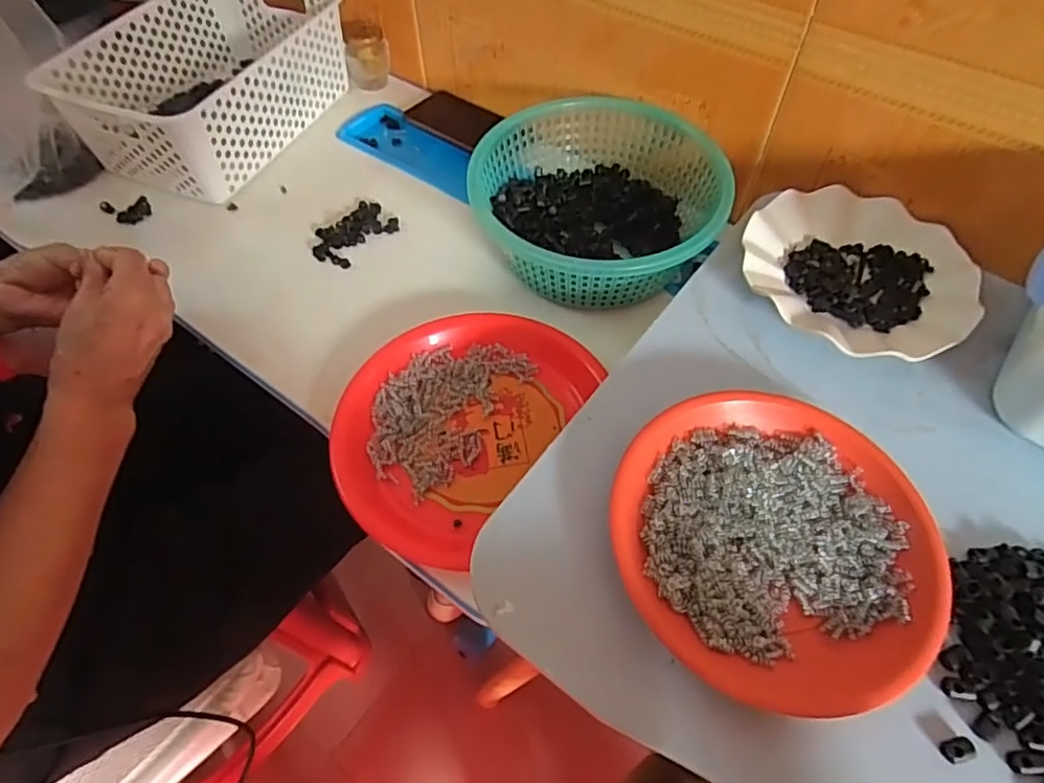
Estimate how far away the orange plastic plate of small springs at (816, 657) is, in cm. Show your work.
Edge pixels: (614, 554), (948, 554)
Physical size ~ 20.8 cm
Apparent size = 948 - 614 = 334 px
Focal length ~ 610 px
Distance = focal length * physical size / apparent size = 610 * 20.8 / 334 = 38.0 cm
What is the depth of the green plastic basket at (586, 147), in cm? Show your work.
Edge pixels: (467, 197), (735, 197)
Physical size ~ 26.3 cm
Apparent size = 735 - 467 = 268 px
Distance = focal length * physical size / apparent size = 610 * 26.3 / 268 = 59.9 cm
